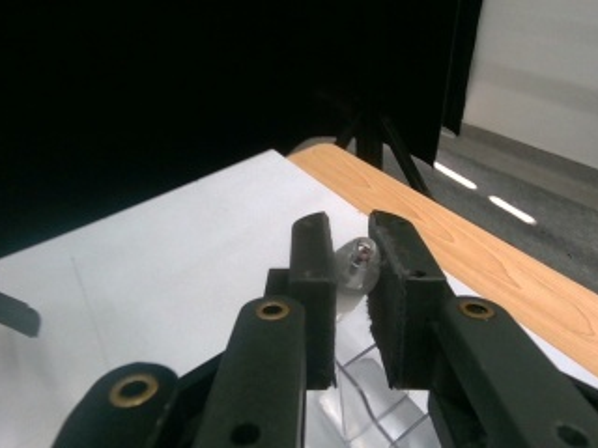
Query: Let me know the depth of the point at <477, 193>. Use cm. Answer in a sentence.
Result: In camera coordinates, the point at <477, 193> has a depth of 151.3 centimetres.
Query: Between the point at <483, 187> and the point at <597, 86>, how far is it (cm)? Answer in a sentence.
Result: The straight-line distance between the point at <597, 86> and the point at <483, 187> is 48.0 centimetres.
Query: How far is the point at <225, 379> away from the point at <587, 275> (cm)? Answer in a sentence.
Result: The vector from the point at <225, 379> to the point at <587, 275> has a length of 140.6 centimetres.
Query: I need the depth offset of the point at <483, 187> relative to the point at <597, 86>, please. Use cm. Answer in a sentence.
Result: Seen from the camera, the point at <483, 187> lies further off than the point at <597, 86> by about 25.0 centimetres.
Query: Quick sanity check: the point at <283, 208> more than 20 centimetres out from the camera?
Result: Yes.
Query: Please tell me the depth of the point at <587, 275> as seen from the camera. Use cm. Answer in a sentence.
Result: The camera sees the point at <587, 275> at a depth of 115.9 centimetres.
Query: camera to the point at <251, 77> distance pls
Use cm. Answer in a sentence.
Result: In camera coordinates, the point at <251, 77> has a depth of 107.8 centimetres.
